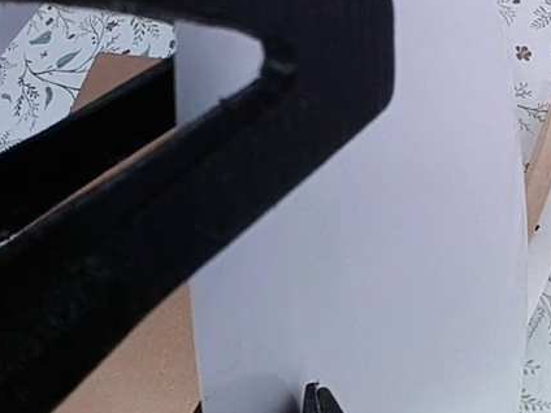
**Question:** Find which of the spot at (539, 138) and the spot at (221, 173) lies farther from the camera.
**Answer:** the spot at (539, 138)

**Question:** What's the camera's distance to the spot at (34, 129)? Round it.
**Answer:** 16 in

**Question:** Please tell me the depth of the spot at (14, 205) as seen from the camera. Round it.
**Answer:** 3 in

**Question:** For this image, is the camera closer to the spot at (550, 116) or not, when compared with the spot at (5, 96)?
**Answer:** yes

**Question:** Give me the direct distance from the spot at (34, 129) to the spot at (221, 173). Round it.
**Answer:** 17 in

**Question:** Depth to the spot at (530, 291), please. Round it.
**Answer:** 11 in

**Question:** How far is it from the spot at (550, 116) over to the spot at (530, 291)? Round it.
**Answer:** 5 in

